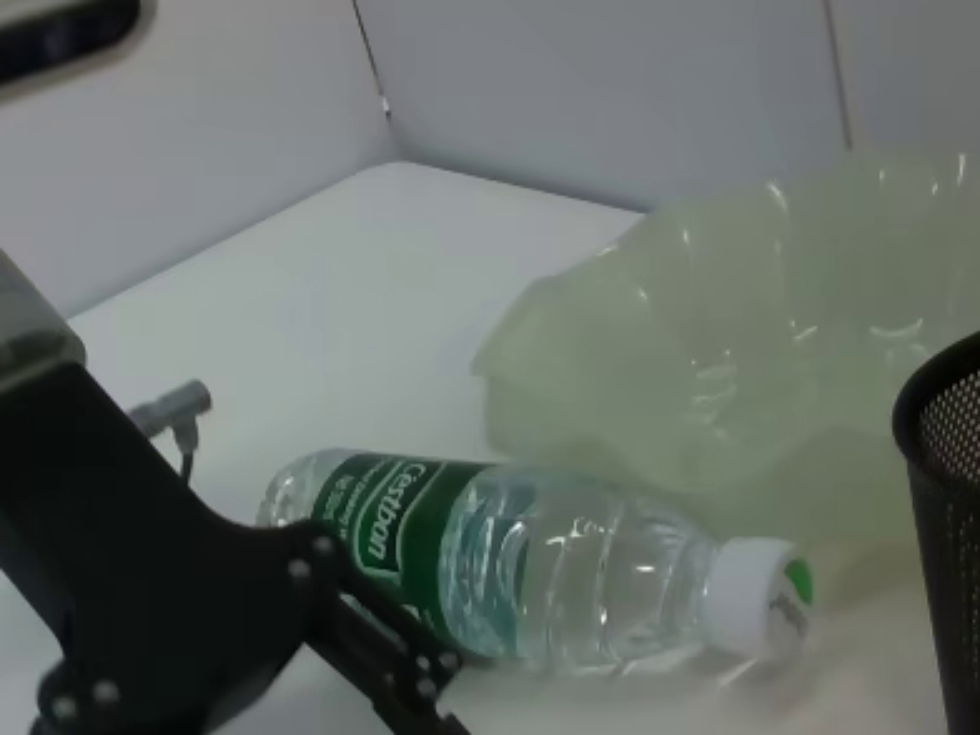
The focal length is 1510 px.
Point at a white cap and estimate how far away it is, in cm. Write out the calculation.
Position in the image: (758, 593)
Endpoints: (756, 540), (756, 658)
Apparent size = 658 - 540 = 118 px
Actual size ≈ 3.2 cm
Distance from the camera = focal length × actual size / apparent size = 1510 × 3.2 / 118 = 40.9 cm
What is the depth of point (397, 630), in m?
0.38
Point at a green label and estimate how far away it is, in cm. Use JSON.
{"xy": [384, 500], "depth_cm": 47.4}
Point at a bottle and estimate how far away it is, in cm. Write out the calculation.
Position in the image: (557, 573)
Endpoints: (523, 664), (545, 470)
Apparent size = √((545 - 523)² + (664 - 470)²) = 195 px
Actual size ≈ 5.9 cm
Distance from the camera = focal length × actual size / apparent size = 1510 × 5.9 / 195 = 45.7 cm
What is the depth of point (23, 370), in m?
0.38
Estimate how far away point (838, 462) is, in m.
0.42
